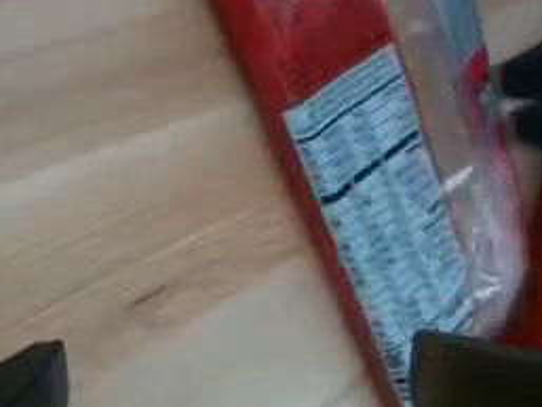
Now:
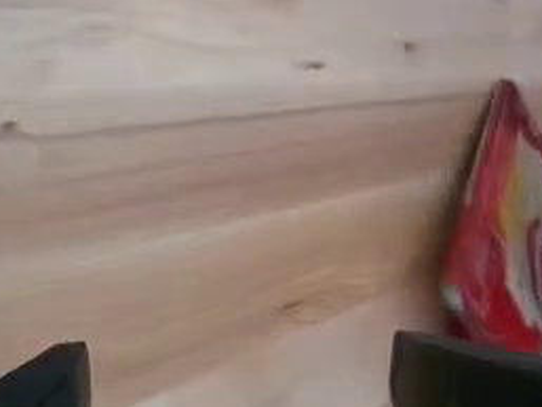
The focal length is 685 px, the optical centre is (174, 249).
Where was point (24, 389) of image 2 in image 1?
on the gripper
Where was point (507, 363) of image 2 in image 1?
on the gripper
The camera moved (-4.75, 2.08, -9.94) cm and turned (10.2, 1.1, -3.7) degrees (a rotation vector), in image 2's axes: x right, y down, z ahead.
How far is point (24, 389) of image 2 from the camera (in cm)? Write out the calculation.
Same point in image 1: it moves with the camera, so can't triangulate
Estimated depth ≈ 8.6 cm
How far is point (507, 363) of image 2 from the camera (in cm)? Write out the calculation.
Same point in image 1: it moves with the camera, so can't triangulate
Estimated depth ≈ 8.4 cm
